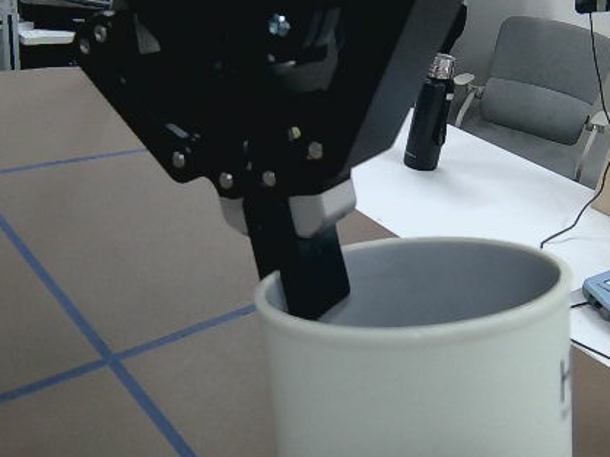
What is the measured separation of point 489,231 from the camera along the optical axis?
1.14m

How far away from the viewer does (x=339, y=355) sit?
189 millimetres

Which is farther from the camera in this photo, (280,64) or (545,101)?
(545,101)

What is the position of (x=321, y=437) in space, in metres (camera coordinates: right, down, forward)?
(0.005, 0.061, 0.200)

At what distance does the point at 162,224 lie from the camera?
0.83m

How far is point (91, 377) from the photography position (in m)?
0.59

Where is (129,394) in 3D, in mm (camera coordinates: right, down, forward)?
(-143, 136, 572)

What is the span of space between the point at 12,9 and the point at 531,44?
1.77m

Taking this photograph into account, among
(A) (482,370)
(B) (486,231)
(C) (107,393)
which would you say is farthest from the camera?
(B) (486,231)

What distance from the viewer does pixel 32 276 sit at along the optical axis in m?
0.70

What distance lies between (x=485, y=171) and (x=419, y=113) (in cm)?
20.9

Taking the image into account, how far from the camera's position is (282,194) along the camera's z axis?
0.22 meters

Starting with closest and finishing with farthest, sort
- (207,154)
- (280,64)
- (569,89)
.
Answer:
(280,64) < (207,154) < (569,89)

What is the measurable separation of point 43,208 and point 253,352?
35.4 centimetres

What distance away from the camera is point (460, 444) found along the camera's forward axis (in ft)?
0.60

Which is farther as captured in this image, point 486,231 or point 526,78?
point 526,78

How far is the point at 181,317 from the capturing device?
2.206 feet

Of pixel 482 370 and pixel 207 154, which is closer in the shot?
pixel 482 370

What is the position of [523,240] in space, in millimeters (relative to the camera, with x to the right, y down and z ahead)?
(372, 20, 1129)

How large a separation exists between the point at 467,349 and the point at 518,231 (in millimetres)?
1032

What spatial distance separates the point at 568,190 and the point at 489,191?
0.19 meters

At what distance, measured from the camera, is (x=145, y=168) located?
3.134 ft

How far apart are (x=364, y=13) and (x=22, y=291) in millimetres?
587
